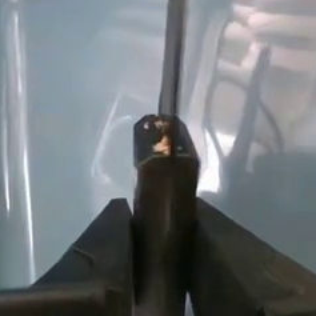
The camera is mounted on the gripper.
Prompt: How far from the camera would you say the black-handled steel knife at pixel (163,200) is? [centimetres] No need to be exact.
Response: 8

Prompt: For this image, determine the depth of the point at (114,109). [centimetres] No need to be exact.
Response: 18

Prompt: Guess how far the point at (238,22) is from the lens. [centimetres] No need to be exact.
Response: 16

